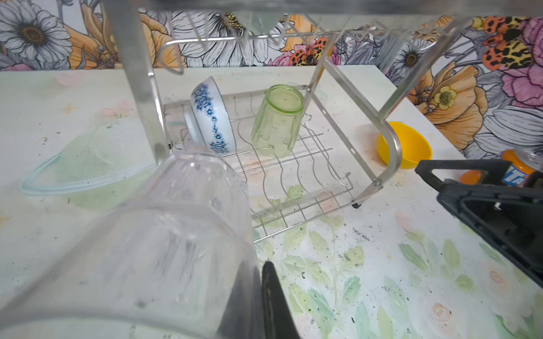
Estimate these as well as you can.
### Relative to the camera, is the surface at <361, 265> nearer than the surface at <439, 60>?
yes

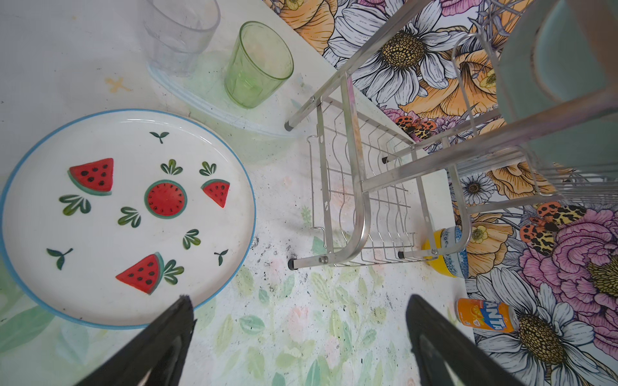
### Relative to the camera, is the surface at <47, 308> nearer than the surface at <511, 165>?
yes

